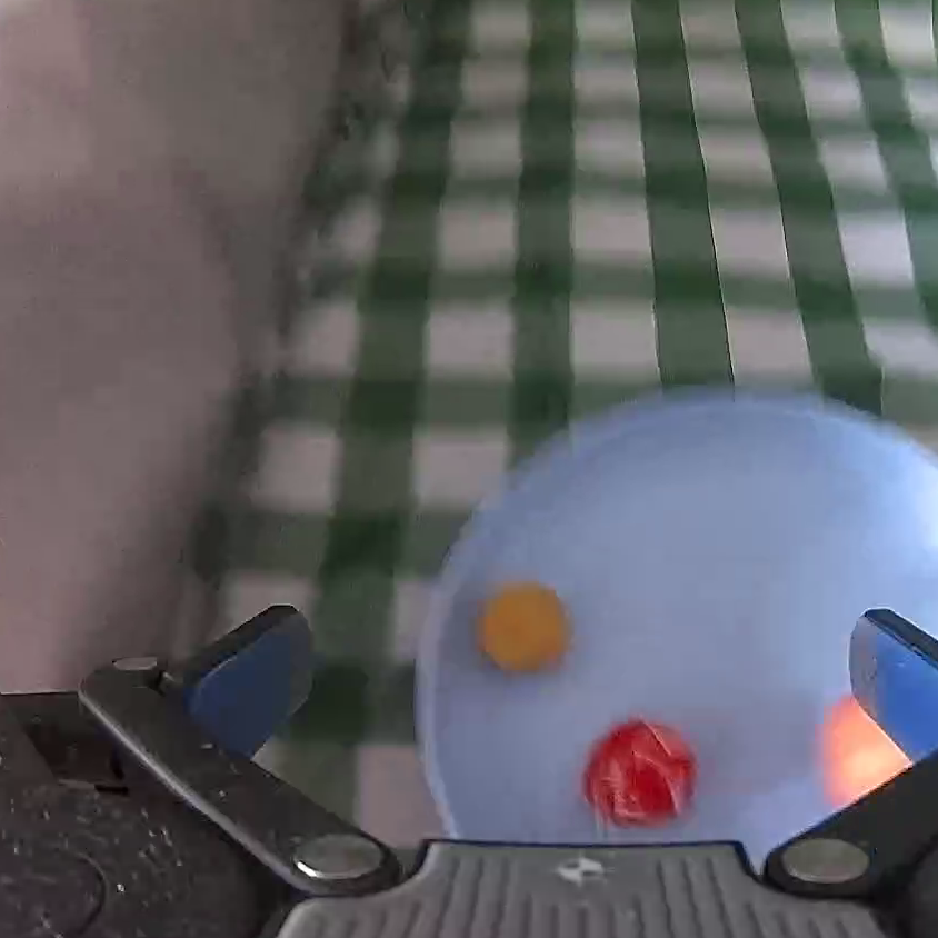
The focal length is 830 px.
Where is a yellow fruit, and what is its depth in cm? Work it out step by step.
Location: (525, 626)
Opposite edges: (475, 627), (570, 627)
Size in the image = 570 - 475 = 95 px
True size ≈ 2.8 cm
Distance from the camera = focal length · true size / size in the image = 830 · 2.8 / 95 = 24.5 cm
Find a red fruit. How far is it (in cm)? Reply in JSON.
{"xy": [641, 772], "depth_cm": 20.3}
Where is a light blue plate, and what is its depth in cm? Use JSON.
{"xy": [745, 520], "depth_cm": 26.8}
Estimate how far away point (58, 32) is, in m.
0.18
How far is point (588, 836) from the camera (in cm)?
21.0
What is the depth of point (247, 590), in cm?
24.7
